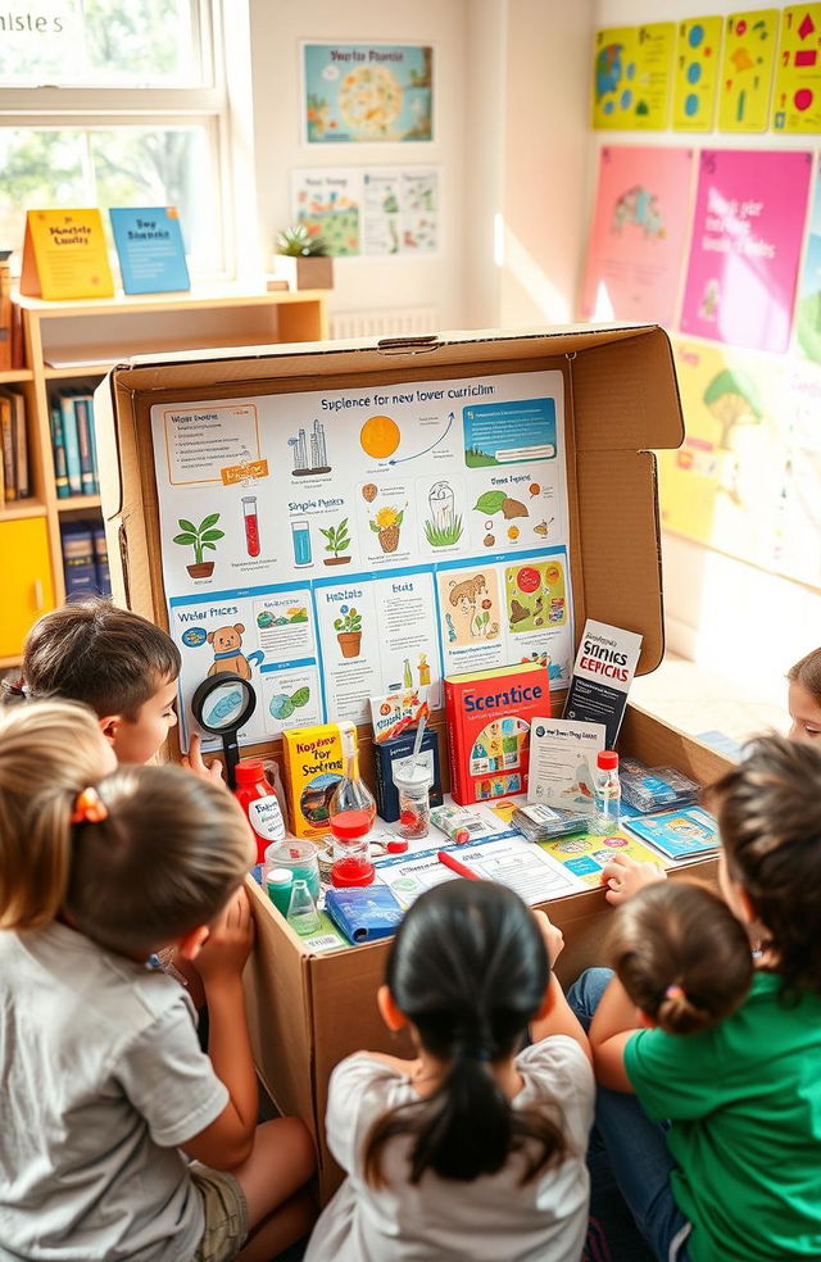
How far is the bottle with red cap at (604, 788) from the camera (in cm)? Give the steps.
Edges: (608, 750), (605, 835)
Real size ≈ 12.9 cm
Size in pixels = √((608 - 605)² + (835 - 750)²) = 85 px
Focal length ≈ 1210 px
Depth = focal length · real size / size in pixels = 1210 · 12.9 / 85 = 183.6 cm
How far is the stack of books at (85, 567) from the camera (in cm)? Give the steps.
Edges: (80, 521), (87, 600)
Real size ≈ 23.1 cm
Size in pixels = √((87 - 80)² + (600 - 521)²) = 79 px
Depth = focal length · real size / size in pixels = 1210 · 23.1 / 79 = 353.8 cm
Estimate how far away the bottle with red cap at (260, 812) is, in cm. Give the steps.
Edges: (243, 760), (271, 845)
Real size ≈ 12.9 cm
Size in pixels = √((271 - 243)² + (845 - 760)²) = 89 px
Depth = focal length · real size / size in pixels = 1210 · 12.9 / 89 = 175.4 cm
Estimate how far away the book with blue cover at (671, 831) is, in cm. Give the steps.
Edges: (629, 832), (713, 818)
Real size ≈ 12.7 cm
Size in pixels = √((713 - 629)² + (832 - 818)²) = 85 px
Depth = focal length · real size / size in pixels = 1210 · 12.7 / 85 = 180.8 cm
